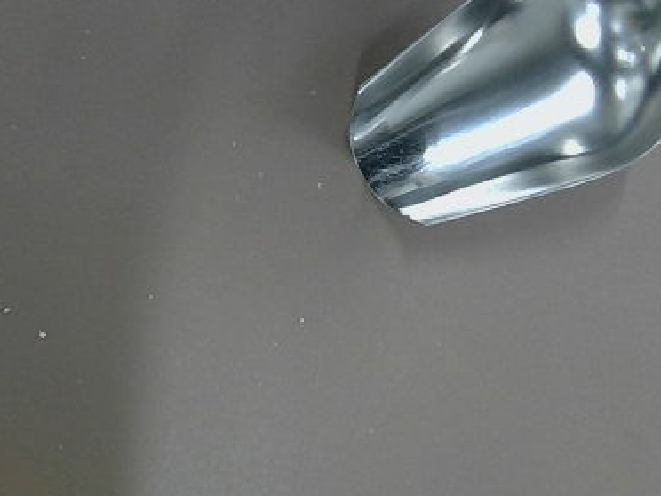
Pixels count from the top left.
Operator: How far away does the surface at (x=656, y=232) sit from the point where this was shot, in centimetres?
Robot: 39.3
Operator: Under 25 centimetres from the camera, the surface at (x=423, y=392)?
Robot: no
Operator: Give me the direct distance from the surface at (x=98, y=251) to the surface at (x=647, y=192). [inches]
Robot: 10.1
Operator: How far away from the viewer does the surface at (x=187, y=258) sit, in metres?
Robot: 0.373
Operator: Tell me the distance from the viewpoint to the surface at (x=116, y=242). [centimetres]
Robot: 36.9
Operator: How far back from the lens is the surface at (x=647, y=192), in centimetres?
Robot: 39.1
